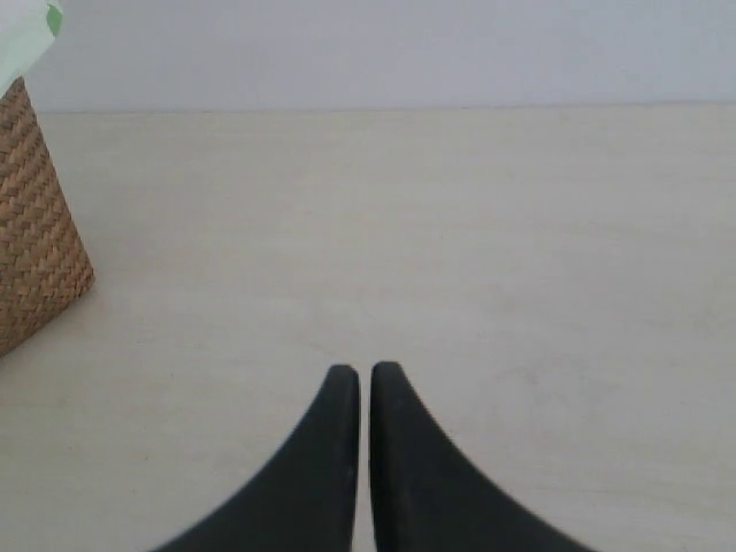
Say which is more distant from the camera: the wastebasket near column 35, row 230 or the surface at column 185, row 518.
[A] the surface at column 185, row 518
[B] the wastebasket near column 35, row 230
B
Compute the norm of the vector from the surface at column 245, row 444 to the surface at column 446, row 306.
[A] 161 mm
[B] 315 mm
A
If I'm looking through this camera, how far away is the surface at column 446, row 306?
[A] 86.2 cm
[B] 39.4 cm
B
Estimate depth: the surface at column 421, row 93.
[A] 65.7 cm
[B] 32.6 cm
A
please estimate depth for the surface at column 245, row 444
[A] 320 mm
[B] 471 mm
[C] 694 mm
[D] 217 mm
A
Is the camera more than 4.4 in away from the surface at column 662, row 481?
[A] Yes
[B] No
A
